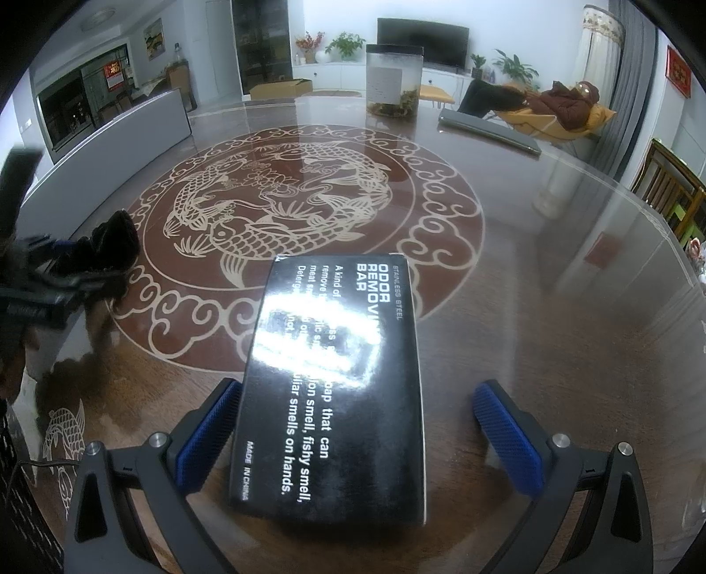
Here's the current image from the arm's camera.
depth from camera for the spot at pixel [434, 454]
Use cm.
The camera is 10.0 cm from the spot at pixel [434, 454].
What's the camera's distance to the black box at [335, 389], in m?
Around 0.084 m.
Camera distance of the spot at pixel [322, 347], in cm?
The camera is 9.3 cm from the spot at pixel [322, 347].
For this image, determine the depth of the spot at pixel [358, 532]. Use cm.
Estimated at 8.0 cm.
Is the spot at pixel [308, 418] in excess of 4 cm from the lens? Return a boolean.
True
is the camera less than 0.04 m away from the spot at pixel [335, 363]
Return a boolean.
False
